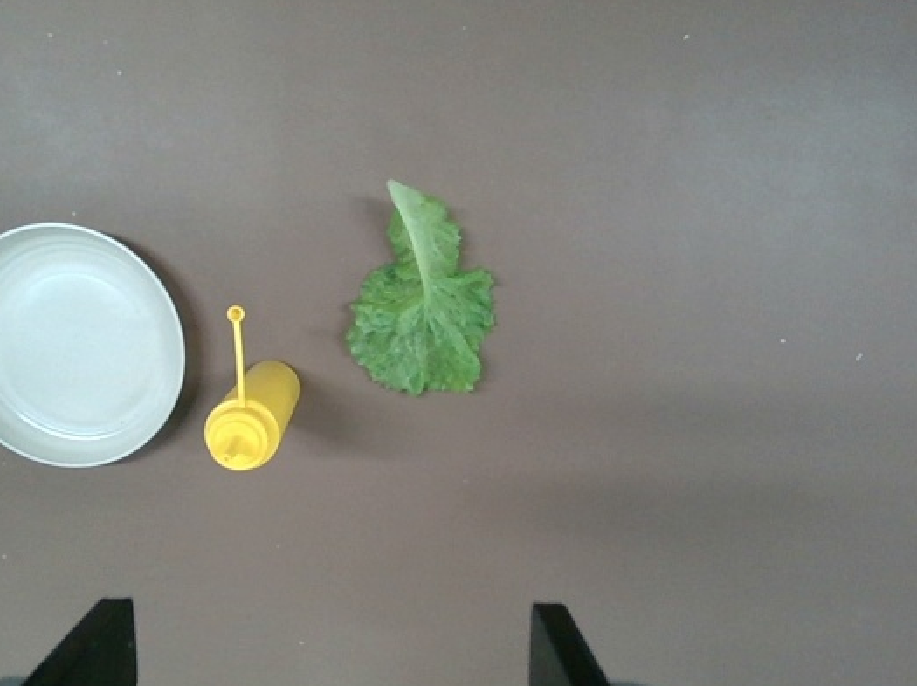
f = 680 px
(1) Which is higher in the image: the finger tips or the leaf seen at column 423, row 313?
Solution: the leaf seen at column 423, row 313
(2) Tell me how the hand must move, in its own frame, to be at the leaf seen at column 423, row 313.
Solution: right: 4.6 centimetres, up: 6.3 centimetres and forward: 37.5 centimetres
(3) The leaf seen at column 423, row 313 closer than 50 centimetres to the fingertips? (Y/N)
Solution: Y
